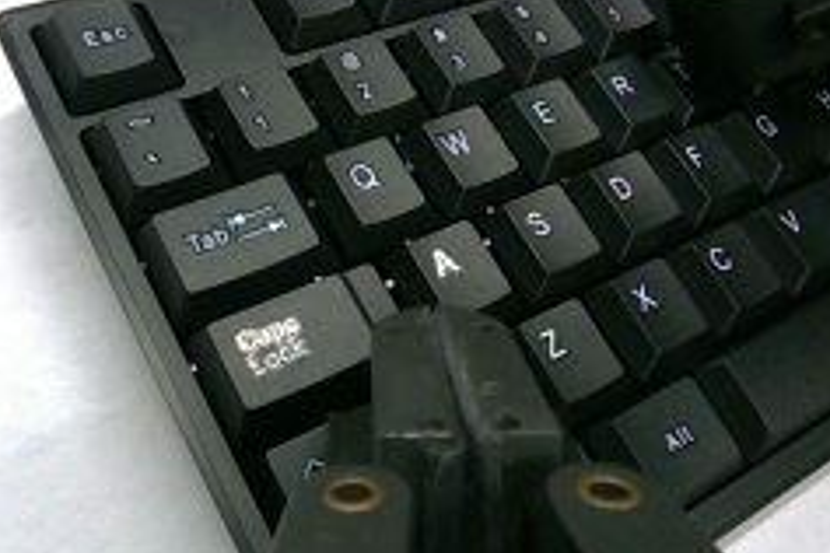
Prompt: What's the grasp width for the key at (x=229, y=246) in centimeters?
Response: 2.4 cm

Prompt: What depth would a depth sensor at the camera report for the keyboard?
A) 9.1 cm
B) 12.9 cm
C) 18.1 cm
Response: B

